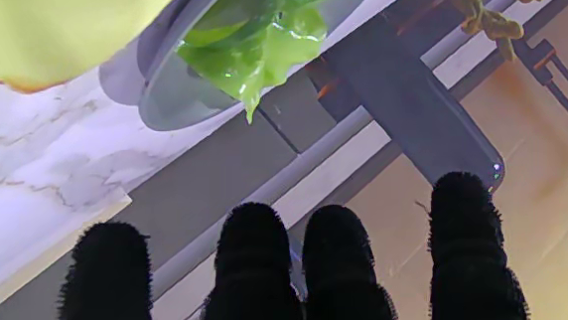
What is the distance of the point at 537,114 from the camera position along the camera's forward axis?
579 mm

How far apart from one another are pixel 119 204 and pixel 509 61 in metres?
0.43

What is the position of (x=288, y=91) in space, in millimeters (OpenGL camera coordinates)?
(7, 66, -533)

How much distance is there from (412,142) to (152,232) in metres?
0.27

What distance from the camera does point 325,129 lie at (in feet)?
1.75

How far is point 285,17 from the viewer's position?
0.29 metres

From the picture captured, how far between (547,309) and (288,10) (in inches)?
16.68

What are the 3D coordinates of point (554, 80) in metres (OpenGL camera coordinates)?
(0.310, 0.090, -0.592)

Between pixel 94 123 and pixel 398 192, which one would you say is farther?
pixel 398 192

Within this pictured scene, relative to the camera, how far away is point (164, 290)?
469mm

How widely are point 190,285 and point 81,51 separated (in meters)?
0.35

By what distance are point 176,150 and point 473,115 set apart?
0.31 meters

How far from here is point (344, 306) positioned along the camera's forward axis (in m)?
0.12

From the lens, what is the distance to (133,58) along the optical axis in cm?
26.1

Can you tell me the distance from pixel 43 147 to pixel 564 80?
54.8cm

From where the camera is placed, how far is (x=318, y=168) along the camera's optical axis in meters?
0.52

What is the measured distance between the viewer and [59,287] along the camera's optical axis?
455 millimetres

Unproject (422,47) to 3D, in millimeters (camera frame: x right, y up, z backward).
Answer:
(151, 121, -575)

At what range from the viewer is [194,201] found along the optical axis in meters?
0.49
